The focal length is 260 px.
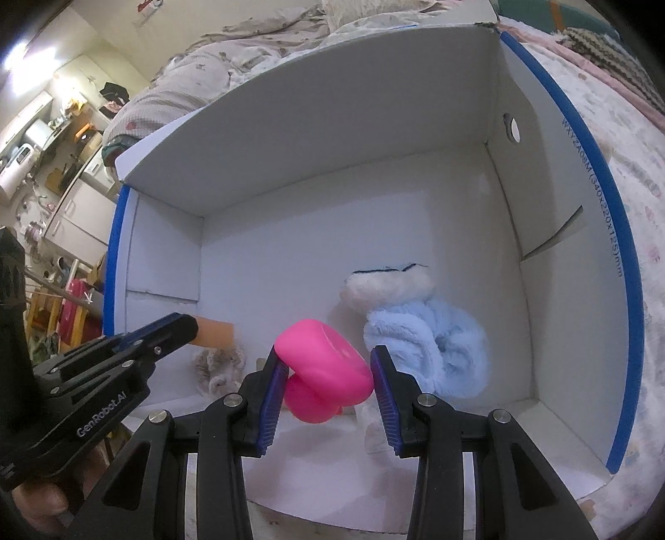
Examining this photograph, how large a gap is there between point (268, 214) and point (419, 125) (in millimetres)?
165

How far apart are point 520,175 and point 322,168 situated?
0.553 feet

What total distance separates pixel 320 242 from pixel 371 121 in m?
0.110

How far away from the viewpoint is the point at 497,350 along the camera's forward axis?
0.152 meters

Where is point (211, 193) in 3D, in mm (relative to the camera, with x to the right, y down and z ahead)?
(-127, -100, 237)

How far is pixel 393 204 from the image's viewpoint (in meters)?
0.197

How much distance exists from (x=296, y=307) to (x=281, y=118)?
0.153 m

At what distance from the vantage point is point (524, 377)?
141mm

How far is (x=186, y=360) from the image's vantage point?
24.0 cm

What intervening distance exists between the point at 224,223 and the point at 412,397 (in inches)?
10.50

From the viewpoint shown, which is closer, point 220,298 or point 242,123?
point 242,123

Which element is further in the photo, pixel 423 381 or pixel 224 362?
pixel 224 362

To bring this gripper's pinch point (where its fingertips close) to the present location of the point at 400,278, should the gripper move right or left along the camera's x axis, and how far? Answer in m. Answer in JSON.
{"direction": "right", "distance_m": 0.040}

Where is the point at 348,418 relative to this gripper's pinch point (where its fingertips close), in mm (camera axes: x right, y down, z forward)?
(13, 65, 51)

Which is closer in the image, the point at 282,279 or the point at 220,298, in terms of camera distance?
the point at 282,279

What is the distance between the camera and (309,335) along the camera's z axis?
0.343 ft

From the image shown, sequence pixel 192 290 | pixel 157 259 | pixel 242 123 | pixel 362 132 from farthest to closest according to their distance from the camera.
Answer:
pixel 192 290 > pixel 157 259 > pixel 362 132 > pixel 242 123

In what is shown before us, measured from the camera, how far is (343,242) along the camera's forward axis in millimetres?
210

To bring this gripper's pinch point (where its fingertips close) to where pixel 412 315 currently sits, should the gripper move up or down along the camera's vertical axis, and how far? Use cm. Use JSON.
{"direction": "up", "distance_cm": 2.1}

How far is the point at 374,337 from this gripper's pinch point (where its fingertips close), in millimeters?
30

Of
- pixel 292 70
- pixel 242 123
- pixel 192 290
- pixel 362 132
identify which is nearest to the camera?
pixel 292 70

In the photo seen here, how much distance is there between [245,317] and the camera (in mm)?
238

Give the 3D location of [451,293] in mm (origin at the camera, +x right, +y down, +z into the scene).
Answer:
(88, 4, 171)

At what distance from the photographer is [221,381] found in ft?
0.742

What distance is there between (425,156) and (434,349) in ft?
0.534

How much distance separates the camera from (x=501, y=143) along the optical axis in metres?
0.141

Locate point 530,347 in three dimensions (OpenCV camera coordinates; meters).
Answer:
(0.147, 0.044, 0.142)
